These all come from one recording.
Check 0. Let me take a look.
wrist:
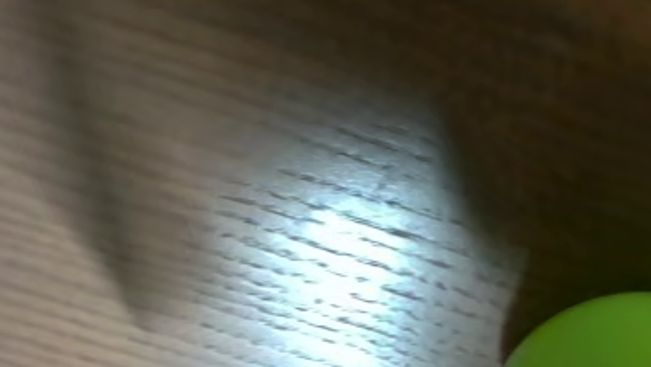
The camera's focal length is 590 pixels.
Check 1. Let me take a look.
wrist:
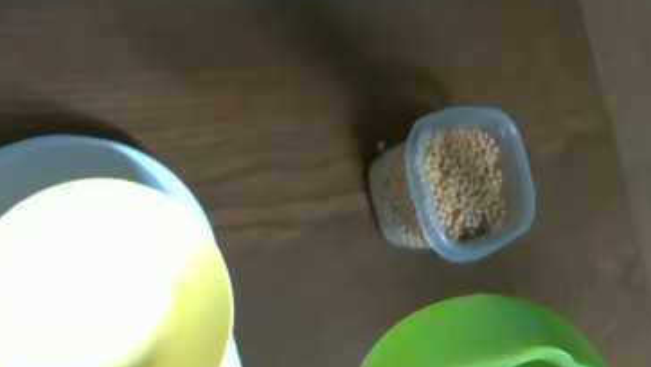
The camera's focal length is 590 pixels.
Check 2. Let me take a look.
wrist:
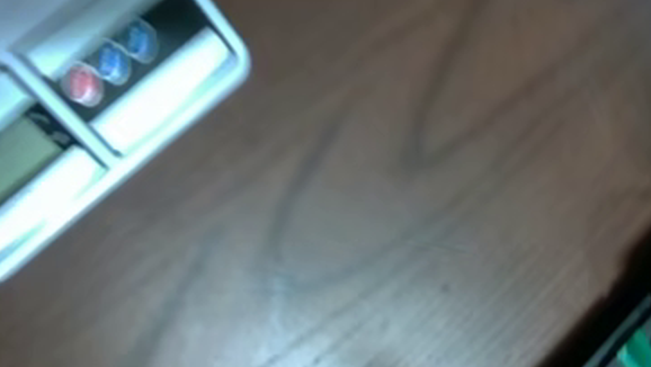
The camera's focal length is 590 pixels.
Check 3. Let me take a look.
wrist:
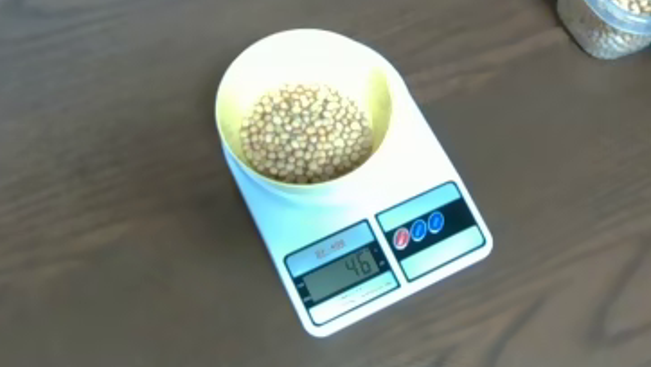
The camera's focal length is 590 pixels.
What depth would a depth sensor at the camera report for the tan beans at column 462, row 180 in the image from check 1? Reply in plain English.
The tan beans at column 462, row 180 in the image from check 1 is at a depth of 50.2 centimeters.
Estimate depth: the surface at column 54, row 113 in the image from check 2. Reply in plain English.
From the lens, the surface at column 54, row 113 in the image from check 2 is about 24.0 centimeters away.
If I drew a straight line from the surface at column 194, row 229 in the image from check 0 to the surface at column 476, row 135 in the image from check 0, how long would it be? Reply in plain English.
The distance from the surface at column 194, row 229 in the image from check 0 to the surface at column 476, row 135 in the image from check 0 is 4.9 centimeters.
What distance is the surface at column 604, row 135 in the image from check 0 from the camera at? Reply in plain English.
The estimated depth of the surface at column 604, row 135 in the image from check 0 from the camera is 8.3 centimeters.
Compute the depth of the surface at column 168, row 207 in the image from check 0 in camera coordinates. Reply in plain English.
Looking through the camera, the surface at column 168, row 207 in the image from check 0 is about 10.0 centimeters away.
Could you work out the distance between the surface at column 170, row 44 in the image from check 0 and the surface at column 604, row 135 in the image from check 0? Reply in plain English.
Taking depth into account, the surface at column 170, row 44 in the image from check 0 and the surface at column 604, row 135 in the image from check 0 are 6.5 centimeters apart.
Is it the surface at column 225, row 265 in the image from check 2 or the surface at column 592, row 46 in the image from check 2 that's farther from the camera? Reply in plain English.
Of the pair the surface at column 225, row 265 in the image from check 2 and the surface at column 592, row 46 in the image from check 2, the one farther out is the surface at column 592, row 46 in the image from check 2.
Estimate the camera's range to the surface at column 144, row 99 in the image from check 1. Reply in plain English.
The camera is separated from the surface at column 144, row 99 in the image from check 1 by 37.7 centimeters.
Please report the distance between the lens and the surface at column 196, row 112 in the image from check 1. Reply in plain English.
Along the camera's viewing axis, the surface at column 196, row 112 in the image from check 1 is 40.0 centimeters out.
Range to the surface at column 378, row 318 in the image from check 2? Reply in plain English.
The picture puts the surface at column 378, row 318 in the image from check 2 at a depth of 31.0 centimeters.
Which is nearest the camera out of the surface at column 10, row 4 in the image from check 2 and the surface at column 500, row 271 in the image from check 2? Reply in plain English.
Looking at the surface at column 10, row 4 in the image from check 2 and the surface at column 500, row 271 in the image from check 2, the camera sits closer to the surface at column 10, row 4 in the image from check 2.
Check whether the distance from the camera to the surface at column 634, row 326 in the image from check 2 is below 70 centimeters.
yes
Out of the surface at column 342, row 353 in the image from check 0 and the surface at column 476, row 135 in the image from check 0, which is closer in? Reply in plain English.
From the camera's viewpoint, the closer of the surface at column 342, row 353 in the image from check 0 and the surface at column 476, row 135 in the image from check 0 is the surface at column 476, row 135 in the image from check 0.
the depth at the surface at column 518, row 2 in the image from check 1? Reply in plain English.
The camera is separated from the surface at column 518, row 2 in the image from check 1 by 75.5 centimeters.
